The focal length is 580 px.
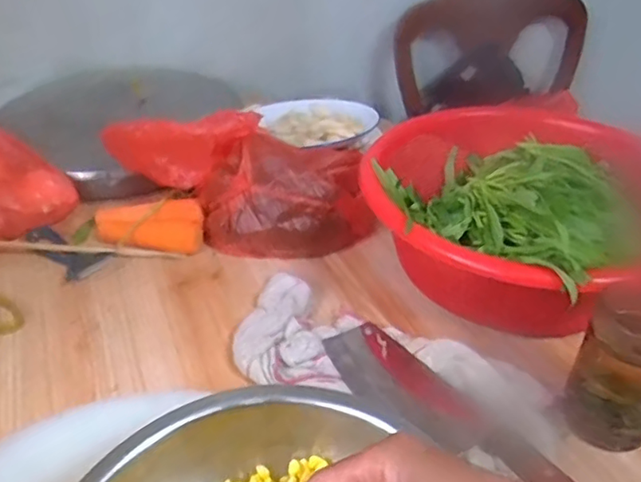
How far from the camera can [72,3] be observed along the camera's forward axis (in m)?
1.139

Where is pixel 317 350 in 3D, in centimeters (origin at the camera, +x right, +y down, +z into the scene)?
(-0.3, 11.2, 59.1)

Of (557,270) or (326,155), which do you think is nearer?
(557,270)

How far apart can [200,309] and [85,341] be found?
0.128 m

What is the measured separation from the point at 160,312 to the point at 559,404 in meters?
0.433

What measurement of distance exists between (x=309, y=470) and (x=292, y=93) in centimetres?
101.0

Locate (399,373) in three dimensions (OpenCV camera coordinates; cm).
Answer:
(7.8, 13.1, 57.2)

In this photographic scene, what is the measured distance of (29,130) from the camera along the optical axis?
0.964 m

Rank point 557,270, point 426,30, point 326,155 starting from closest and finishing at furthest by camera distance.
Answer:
point 557,270 → point 326,155 → point 426,30

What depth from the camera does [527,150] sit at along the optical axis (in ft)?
2.050

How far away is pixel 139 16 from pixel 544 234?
0.958 metres

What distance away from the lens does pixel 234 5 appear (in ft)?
3.977

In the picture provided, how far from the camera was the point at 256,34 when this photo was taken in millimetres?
1252

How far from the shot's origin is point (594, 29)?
122.9cm

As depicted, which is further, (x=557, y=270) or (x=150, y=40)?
(x=150, y=40)

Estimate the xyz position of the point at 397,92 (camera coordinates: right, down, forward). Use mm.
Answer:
(168, -323, 1268)

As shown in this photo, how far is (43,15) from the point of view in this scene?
1133 millimetres

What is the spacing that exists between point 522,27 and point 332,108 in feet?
1.670

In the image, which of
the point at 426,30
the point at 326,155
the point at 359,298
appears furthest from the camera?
the point at 426,30

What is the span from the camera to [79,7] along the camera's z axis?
114.5cm

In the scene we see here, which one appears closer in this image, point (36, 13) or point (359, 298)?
point (359, 298)

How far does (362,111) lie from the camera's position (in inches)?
37.67

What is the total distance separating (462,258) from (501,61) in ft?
2.608
